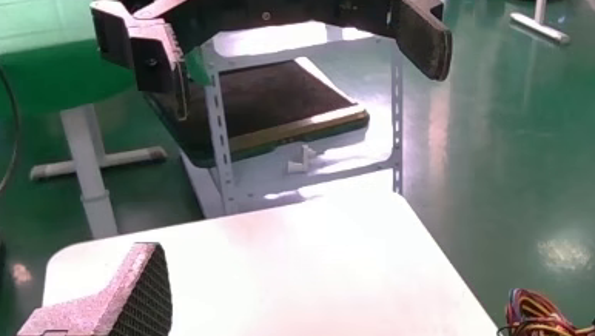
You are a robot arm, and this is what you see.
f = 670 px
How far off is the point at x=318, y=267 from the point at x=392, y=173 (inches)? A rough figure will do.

34 in.

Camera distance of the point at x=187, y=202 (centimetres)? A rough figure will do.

205 cm.

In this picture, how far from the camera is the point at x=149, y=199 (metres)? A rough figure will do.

2.08 m.

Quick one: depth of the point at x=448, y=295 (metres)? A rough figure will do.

0.85 m.

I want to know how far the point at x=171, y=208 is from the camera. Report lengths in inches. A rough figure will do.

80 in.

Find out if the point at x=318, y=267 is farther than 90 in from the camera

No.

